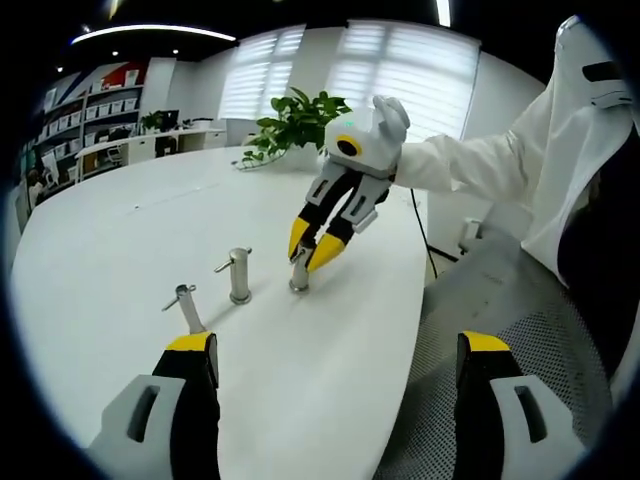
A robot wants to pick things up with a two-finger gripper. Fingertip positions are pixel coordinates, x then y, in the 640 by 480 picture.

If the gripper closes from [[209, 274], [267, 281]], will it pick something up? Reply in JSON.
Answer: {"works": true}

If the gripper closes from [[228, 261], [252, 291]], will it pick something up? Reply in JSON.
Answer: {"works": true}

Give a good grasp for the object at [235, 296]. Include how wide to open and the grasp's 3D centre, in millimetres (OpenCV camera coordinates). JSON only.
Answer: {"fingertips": [[204, 278], [268, 275]], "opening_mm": 73, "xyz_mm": [-104, 36, 209]}

